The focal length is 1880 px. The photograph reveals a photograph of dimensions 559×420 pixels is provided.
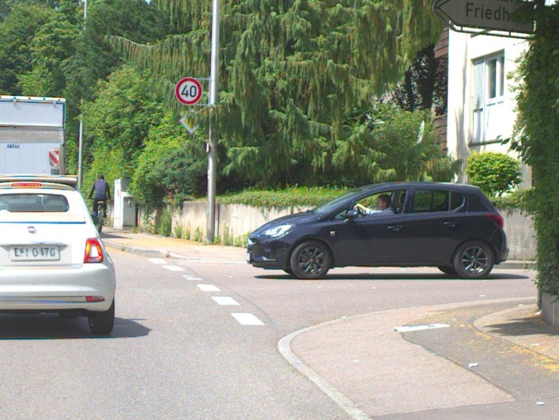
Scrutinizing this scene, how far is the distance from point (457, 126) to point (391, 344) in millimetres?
35237

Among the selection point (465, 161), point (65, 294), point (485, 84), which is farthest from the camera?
point (485, 84)

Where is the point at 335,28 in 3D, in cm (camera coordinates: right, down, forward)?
(132, -422, 4422)

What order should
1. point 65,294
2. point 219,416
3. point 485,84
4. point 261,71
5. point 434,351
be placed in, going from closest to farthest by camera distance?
point 219,416 → point 434,351 → point 65,294 → point 261,71 → point 485,84

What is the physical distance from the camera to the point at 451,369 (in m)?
14.2

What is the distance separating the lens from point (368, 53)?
41696 mm

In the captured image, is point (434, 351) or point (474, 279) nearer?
point (434, 351)

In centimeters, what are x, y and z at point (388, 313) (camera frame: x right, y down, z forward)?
(121, 114, 2099)

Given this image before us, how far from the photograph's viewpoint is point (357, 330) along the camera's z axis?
18.4m

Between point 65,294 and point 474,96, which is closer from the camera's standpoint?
point 65,294

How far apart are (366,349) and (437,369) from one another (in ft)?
6.22

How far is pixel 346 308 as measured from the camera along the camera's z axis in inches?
870

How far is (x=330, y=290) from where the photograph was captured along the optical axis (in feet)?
83.7

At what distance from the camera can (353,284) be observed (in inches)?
1062

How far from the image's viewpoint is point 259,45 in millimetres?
38808

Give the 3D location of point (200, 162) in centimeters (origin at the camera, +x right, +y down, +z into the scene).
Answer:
(-198, -118, 4707)

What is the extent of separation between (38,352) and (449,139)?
1342 inches

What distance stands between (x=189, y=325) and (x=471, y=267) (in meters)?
10.3

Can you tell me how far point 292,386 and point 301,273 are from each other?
1639 cm

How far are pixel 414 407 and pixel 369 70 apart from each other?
2991 centimetres

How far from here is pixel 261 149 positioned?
130 ft

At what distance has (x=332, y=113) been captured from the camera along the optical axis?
1663 inches

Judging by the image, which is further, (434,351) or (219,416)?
(434,351)
